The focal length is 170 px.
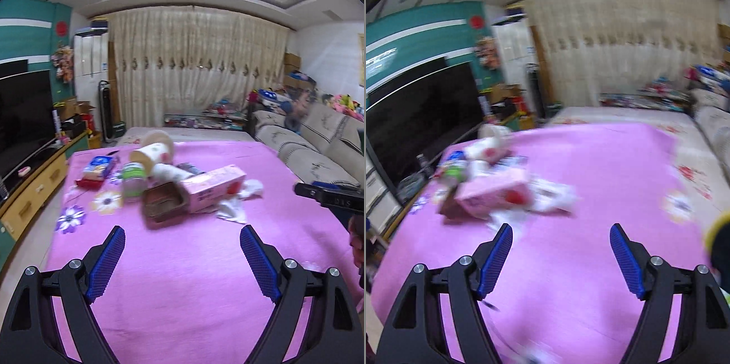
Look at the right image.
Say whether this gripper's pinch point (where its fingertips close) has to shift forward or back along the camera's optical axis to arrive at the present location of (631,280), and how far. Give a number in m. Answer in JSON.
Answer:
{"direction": "back", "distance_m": 0.062}

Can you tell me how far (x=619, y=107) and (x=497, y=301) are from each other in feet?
8.031

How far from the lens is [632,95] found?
2.030 m

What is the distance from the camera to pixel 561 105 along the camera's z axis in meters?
2.688

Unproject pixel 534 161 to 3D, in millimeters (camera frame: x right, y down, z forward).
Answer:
(-28, -43, 360)

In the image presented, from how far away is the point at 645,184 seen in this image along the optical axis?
239mm

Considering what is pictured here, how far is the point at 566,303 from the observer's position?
0.479ft

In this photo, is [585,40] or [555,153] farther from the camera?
[585,40]

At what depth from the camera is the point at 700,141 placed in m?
1.095

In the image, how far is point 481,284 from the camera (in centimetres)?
6.3

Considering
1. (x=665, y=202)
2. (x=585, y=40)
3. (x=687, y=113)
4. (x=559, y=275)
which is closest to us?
(x=559, y=275)

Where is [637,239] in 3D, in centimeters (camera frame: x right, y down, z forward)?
(10.7, 7.0, 18.1)

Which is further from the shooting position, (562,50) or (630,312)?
(562,50)

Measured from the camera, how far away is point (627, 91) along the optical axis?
2.215 meters

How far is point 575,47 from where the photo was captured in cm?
203.7

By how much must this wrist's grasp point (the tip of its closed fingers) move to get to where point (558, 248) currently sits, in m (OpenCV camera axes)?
(0.002, 0.044, 0.072)

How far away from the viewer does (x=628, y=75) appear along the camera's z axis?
2.057 meters

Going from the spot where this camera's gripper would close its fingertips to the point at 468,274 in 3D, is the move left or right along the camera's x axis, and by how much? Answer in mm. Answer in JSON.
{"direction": "left", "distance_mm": 49}

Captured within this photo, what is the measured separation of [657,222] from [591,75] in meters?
2.770

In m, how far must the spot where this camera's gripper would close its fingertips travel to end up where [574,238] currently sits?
0.087

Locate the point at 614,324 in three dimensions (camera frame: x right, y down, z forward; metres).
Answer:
(0.062, 0.139, 0.116)

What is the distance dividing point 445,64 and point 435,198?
77.76 inches

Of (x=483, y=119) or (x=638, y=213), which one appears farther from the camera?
(x=483, y=119)

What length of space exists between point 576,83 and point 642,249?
2.906 meters

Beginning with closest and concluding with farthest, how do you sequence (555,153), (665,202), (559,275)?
(559,275), (665,202), (555,153)

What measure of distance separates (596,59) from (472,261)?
9.472 feet

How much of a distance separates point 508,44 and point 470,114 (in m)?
1.223
